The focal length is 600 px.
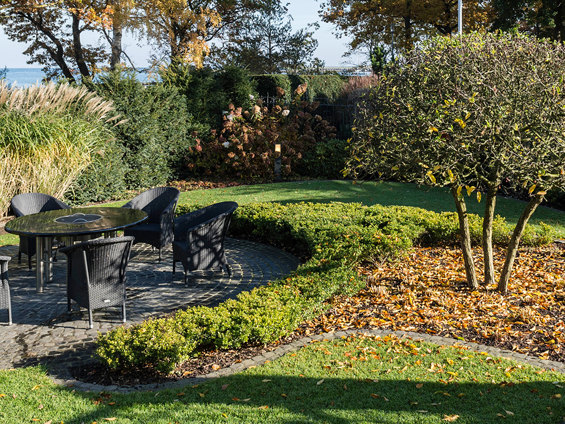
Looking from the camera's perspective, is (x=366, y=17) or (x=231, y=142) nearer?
(x=231, y=142)

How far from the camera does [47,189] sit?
1094cm

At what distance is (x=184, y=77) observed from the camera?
50.6 feet

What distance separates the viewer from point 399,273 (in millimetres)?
6869

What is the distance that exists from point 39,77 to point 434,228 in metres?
8.77

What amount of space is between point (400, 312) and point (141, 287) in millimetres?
2924

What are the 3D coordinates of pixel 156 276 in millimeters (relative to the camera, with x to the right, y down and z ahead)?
(-1464, 760, 7269)

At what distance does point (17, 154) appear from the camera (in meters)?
10.5

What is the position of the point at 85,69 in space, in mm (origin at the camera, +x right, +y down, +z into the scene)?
(-8735, -6373, 27964)

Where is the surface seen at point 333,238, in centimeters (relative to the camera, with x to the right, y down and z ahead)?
(64, 33, 747)

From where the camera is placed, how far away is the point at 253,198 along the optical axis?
41.3 ft

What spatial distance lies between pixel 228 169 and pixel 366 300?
971cm

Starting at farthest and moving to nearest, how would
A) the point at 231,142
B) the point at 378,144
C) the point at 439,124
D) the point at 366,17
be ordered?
the point at 366,17 → the point at 231,142 → the point at 378,144 → the point at 439,124

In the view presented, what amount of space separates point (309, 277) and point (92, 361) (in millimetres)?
2157

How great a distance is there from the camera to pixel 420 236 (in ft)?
26.9

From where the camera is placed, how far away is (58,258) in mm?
8208

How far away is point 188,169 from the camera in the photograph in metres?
15.7

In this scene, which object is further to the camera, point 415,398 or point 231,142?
point 231,142

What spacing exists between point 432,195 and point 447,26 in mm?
20467

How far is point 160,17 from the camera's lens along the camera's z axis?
24654 millimetres

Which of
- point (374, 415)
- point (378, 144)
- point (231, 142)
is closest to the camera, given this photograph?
point (374, 415)

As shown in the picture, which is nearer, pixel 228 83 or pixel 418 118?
pixel 418 118

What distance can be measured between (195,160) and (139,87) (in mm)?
2528
